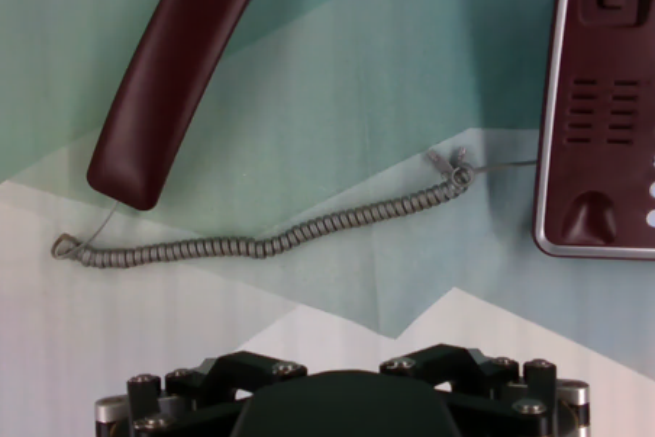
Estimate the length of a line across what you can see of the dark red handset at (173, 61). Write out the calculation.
True size ≈ 4.8 cm
Edge pixels: (138, 45), (209, 78)
Apparent size = √((209 - 138)² + (78 - 45)²) = 78 px
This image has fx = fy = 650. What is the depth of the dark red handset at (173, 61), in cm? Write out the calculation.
Depth = focal length · true size / apparent size = 650 · 4.8 / 78 = 40.0 cm
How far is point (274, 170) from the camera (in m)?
0.448
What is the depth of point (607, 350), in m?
0.454
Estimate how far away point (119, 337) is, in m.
0.450
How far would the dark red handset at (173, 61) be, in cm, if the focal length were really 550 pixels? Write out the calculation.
Depth = focal length · true size / apparent size = 550 · 4.8 / 78 = 33.8 cm
